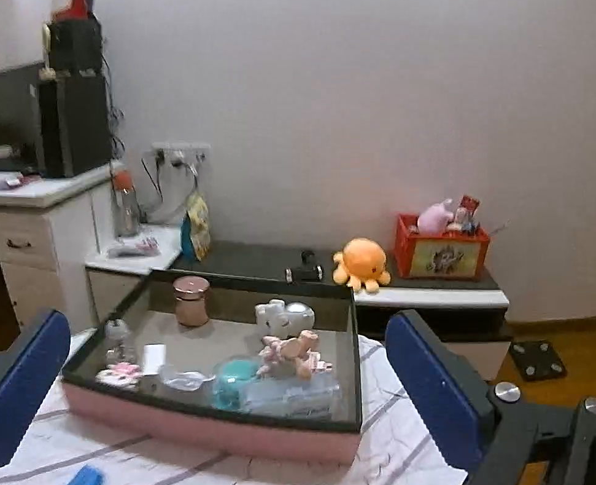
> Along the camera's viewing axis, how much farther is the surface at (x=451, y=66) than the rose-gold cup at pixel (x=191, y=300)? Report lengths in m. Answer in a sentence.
The additional distance from the camera to the surface at (x=451, y=66), beyond the rose-gold cup at pixel (x=191, y=300), is 0.73 meters.
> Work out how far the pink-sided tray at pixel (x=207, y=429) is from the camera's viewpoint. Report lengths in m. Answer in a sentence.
Relative to the camera, the pink-sided tray at pixel (x=207, y=429) sits at a depth of 0.29 meters.
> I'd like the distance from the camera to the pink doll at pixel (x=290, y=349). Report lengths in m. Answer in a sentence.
The camera is separated from the pink doll at pixel (x=290, y=349) by 0.31 meters.
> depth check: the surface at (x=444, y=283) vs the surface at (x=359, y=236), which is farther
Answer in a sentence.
Of the surface at (x=444, y=283) and the surface at (x=359, y=236), the more remote from the camera is the surface at (x=359, y=236).
